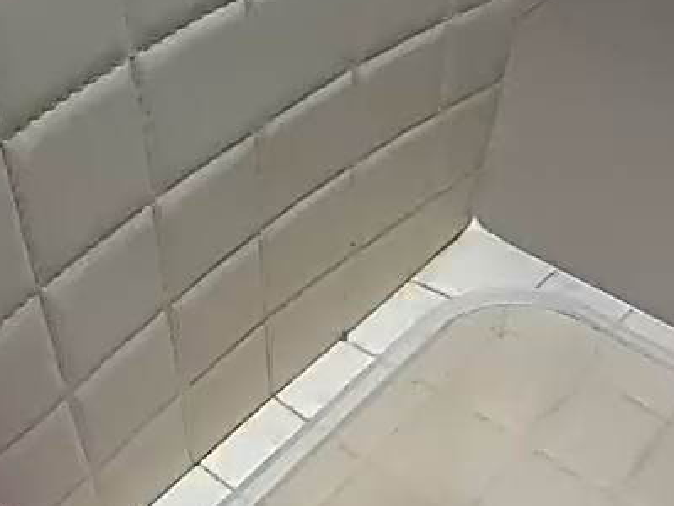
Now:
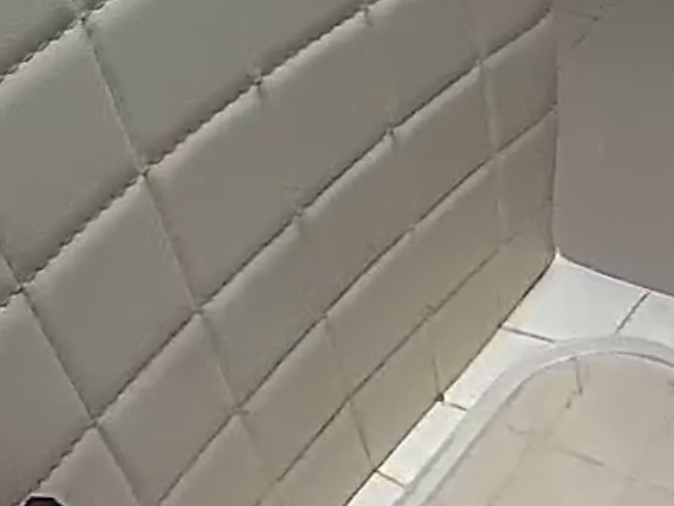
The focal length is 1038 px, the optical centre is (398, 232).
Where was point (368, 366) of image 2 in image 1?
[287, 291]
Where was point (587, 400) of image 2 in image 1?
[505, 349]
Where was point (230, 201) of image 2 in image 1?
[200, 102]
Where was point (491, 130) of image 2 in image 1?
[441, 86]
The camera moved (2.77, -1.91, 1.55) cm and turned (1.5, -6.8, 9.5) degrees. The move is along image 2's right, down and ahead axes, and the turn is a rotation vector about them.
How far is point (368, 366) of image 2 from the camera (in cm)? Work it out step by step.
Match in image 1: (287, 291)
Lens distortion: small
Without the rotation = (287, 291) rotated by (-1.5, 6.8, -9.5) degrees = (423, 325)
Parallax in x = 423 - 368 = 55 px
Pixels from centre = 423 - 398 = 25 px
Depth = (focal length * move right - pixels from centre * move ahead) / parallax = (1038 * 2.77 - 25 * 1.55) / 55 = (2875.26 - 38.75) / 55 = 2836.51 / 55 = 51.6 cm
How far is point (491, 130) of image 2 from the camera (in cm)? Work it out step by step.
Match in image 1: (441, 86)
Lens distortion: small
Without the rotation = (441, 86) rotated by (-1.5, 6.8, -9.5) degrees = (542, 97)
Parallax in x = 542 - 491 = 51 px
Pixels from centre = 542 - 398 = 144 px
Depth = (focal length * move right - pixels from centre * move ahead) / parallax = (1038 * 2.77 - 144 * 1.55) / 51 = (2875.26 - 223.2) / 51 = 2652.06 / 51 = 52.0 cm
